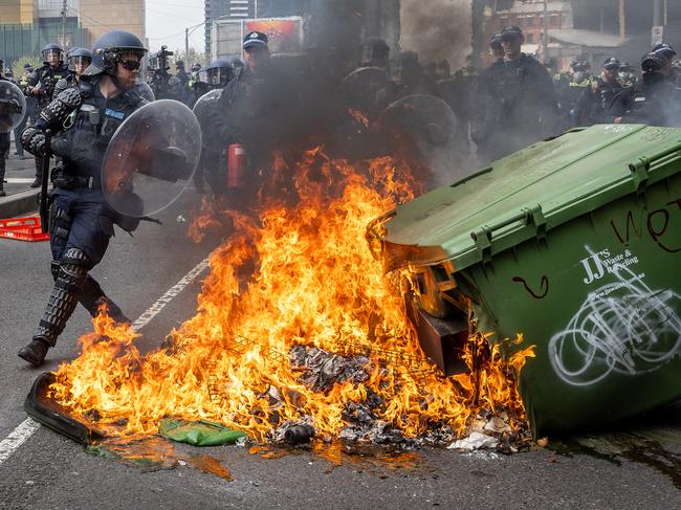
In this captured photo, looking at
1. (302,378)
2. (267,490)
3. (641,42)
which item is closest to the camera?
(267,490)

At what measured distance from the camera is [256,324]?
5164 millimetres

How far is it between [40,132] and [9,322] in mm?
1648

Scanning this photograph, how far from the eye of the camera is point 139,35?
241 feet

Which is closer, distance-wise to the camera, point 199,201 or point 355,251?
point 355,251

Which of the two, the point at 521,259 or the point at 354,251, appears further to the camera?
the point at 354,251

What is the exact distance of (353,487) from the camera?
3.88 m

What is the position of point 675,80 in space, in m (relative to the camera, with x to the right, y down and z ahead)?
(3.42, -1.79, 9.76)

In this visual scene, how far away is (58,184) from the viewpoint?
575 cm

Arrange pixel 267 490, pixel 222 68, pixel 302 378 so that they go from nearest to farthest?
1. pixel 267 490
2. pixel 302 378
3. pixel 222 68

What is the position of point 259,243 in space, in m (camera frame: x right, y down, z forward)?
(-0.48, -0.07, 5.68)

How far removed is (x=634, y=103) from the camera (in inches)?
366

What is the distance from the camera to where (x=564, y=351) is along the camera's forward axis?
13.7ft

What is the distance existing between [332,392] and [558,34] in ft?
119

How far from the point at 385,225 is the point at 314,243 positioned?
536 mm

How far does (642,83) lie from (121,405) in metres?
6.70

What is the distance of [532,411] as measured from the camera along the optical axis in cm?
420

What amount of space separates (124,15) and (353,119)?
6741cm

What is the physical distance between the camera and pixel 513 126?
9555 mm

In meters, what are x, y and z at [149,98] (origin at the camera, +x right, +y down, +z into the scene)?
(-1.19, -0.98, 5.97)

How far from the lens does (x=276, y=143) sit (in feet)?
26.9

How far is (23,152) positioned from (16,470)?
17273 mm
